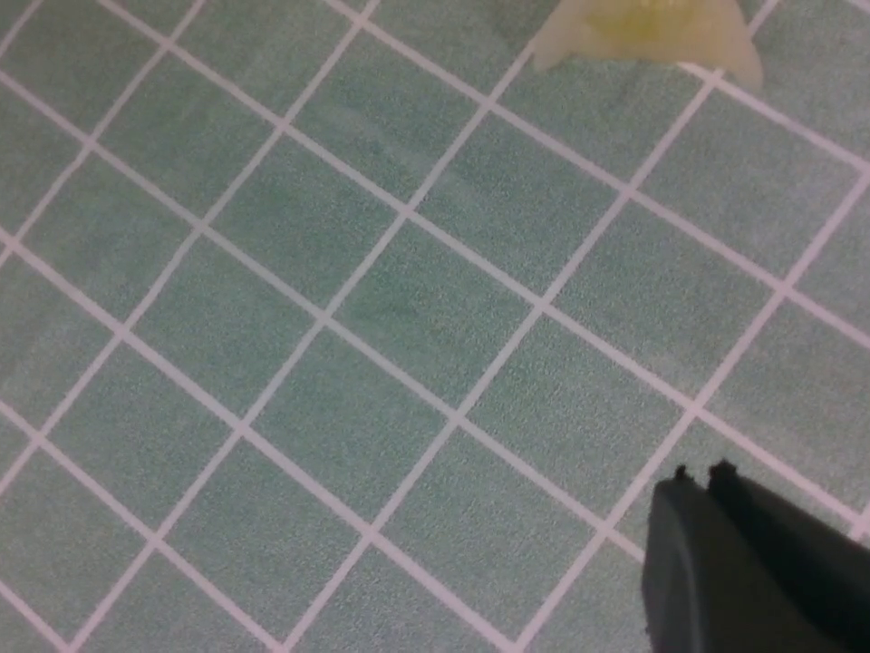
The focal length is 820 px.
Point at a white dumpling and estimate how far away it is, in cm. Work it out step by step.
Location: (657, 30)
Opposite edges: (541, 27), (754, 46)
Span in pixels = sqrt((754 - 541)^2 + (46 - 27)^2) = 214 px
Physical span: about 5.8 cm
Depth = focal length * physical span / span in pixels = 820 * 5.8 / 214 = 22.2 cm
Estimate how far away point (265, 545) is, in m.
0.229
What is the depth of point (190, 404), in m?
0.240
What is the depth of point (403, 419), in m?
0.229
